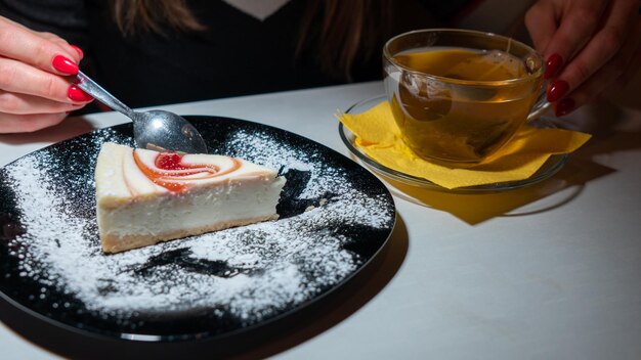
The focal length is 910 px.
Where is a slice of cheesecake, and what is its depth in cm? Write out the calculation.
Position in the image: (177, 194)
Opposite edges: (97, 198), (282, 188)
Size in pixels = √((282 − 97)² + (198 − 188)²) = 185 px
Real size ≈ 9.9 cm
Depth = focal length × real size ÷ size in pixels = 910 × 9.9 ÷ 185 = 48.7 cm
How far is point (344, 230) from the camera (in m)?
0.473
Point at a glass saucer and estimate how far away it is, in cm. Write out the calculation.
Position in the image: (430, 185)
Opposite edges: (344, 142), (555, 173)
Size in pixels = √((555 − 344)² + (173 − 142)²) = 213 px
Real size ≈ 12.8 cm
Depth = focal length × real size ÷ size in pixels = 910 × 12.8 ÷ 213 = 54.7 cm
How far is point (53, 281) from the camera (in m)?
0.425
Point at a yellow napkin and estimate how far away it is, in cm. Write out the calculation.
Position in the image: (483, 173)
Opposite edges: (356, 142), (580, 146)
Size in pixels = √((580 − 356)² + (146 − 142)²) = 224 px
Real size ≈ 13.8 cm
Depth = focal length × real size ÷ size in pixels = 910 × 13.8 ÷ 224 = 56.1 cm
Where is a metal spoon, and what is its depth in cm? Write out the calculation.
Position in the image: (151, 123)
Opposite edges: (76, 82), (206, 152)
Size in pixels = √((206 − 76)² + (152 − 82)²) = 148 px
Real size ≈ 8.9 cm
Depth = focal length × real size ÷ size in pixels = 910 × 8.9 ÷ 148 = 54.7 cm
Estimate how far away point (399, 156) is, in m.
0.556
